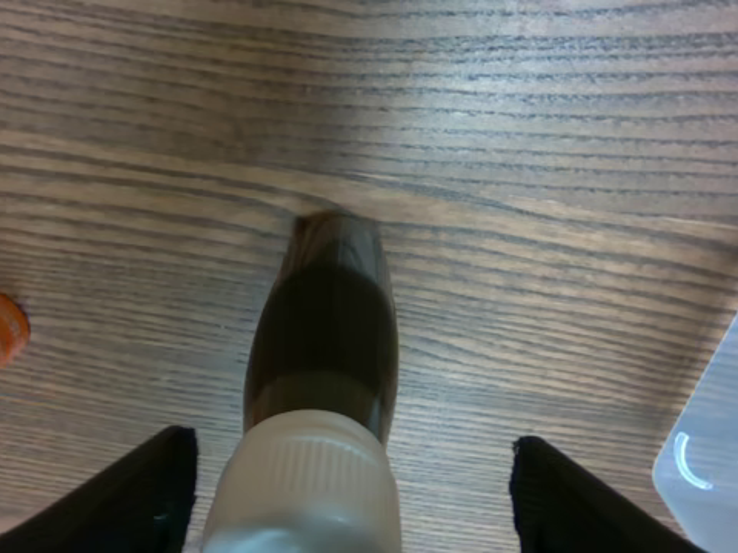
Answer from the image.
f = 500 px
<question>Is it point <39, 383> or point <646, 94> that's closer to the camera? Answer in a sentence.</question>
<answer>Point <646, 94> is closest.</answer>
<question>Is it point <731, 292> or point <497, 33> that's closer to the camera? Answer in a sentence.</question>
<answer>Point <497, 33> is closest.</answer>
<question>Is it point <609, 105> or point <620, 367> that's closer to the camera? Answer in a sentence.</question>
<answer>Point <609, 105> is closest.</answer>
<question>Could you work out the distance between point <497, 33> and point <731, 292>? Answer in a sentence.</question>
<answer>My estimate is 12.0 centimeters.</answer>
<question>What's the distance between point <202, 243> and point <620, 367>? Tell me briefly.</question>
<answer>roughly 15.6 centimeters</answer>
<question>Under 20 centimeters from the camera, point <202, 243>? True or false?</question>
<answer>true</answer>
